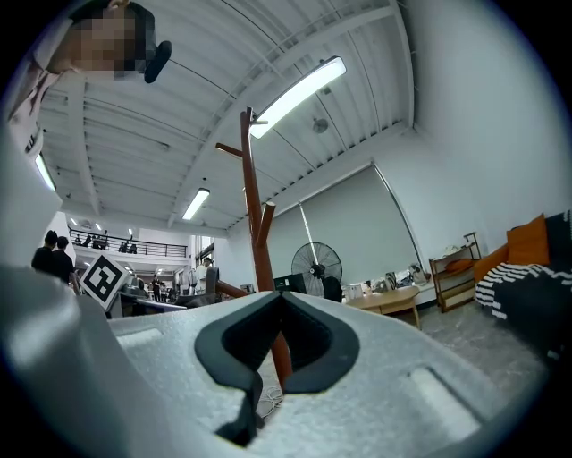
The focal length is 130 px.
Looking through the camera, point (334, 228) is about 2.55 m away.
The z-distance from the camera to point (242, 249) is 3.87 m.
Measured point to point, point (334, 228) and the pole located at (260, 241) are 2.51 m apart.
